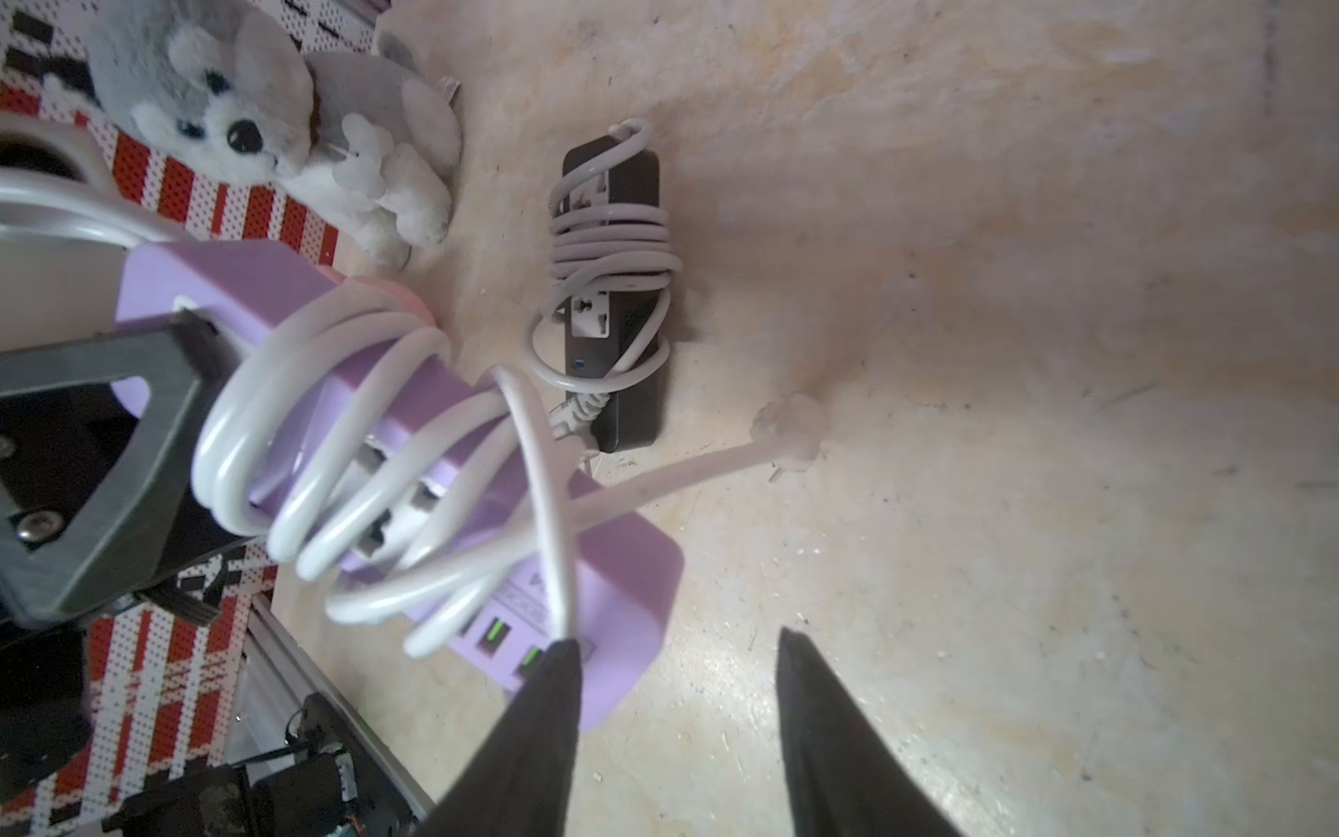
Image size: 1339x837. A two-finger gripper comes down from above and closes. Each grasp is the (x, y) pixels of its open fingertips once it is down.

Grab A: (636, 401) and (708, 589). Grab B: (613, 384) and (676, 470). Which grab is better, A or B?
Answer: A

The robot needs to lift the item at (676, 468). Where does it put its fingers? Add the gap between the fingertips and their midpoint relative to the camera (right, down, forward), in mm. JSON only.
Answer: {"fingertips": [[606, 513], [728, 432]], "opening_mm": 47, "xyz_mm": [-3, 17, 135]}

